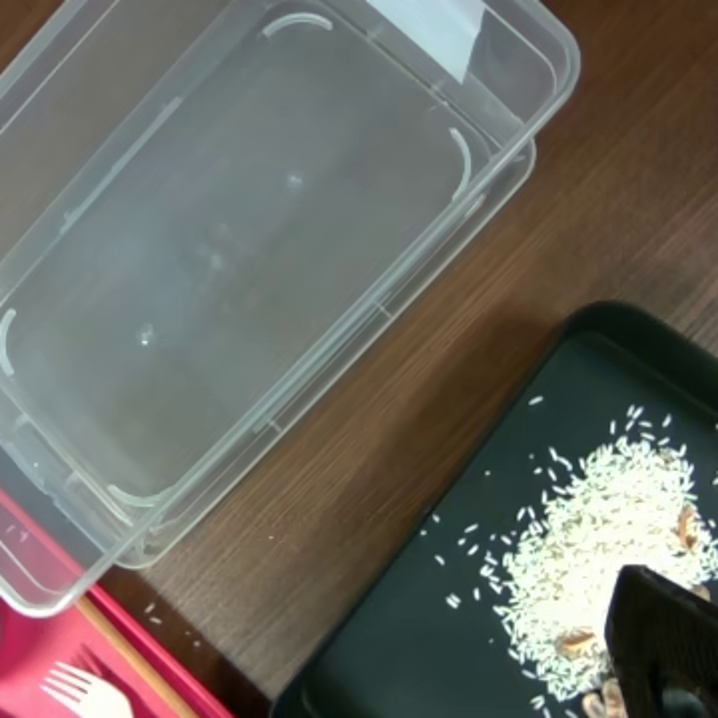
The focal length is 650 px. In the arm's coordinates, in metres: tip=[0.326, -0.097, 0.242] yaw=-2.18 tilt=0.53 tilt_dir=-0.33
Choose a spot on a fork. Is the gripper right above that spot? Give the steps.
Fork: pixel (74, 687)
Going straight down, the gripper lands at: (376, 460)
Offset right in the image ≈ -0.169 m
Offset up in the image ≈ -0.129 m
Image right, in the arm's axes = (cos(yaw), sin(yaw)) = (cos(-2.18), sin(-2.18)) = (-0.572, -0.820)
Image up, in the arm's axes = (-sin(yaw), cos(yaw)) = (0.820, -0.572)
Move = offset right * image right + offset up * image up = -0.169 * (-0.572, -0.820) + (-0.129) * (0.820, -0.572) = (-0.009, 0.212) m
New position = tip + move = (0.326, -0.097) + (-0.009, 0.212) = (0.317, 0.115) m
Length of the move = sqrt((-0.009)^2 + 0.212^2) = 0.212 m
Lined up (within 0.02 m)? 0.212 >= 0.02, so no
